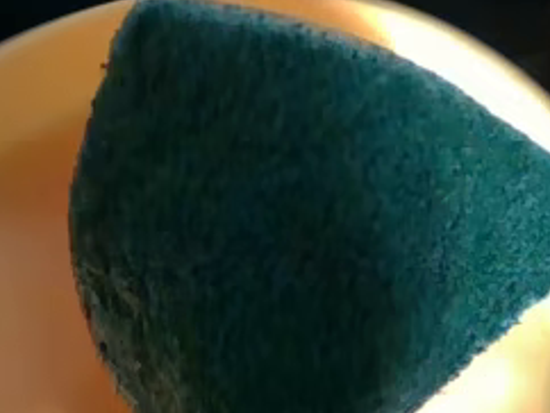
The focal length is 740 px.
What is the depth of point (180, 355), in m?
0.077
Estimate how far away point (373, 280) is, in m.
0.077
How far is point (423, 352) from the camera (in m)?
0.079
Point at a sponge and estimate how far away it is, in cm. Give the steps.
Position in the image: (328, 225)
Edges: (112, 53), (428, 395)
Apparent size = √((428 − 112)² + (395 − 53)²) = 466 px
Physical size ≈ 5.2 cm
Depth = focal length × physical size / apparent size = 740 × 5.2 / 466 = 8.3 cm
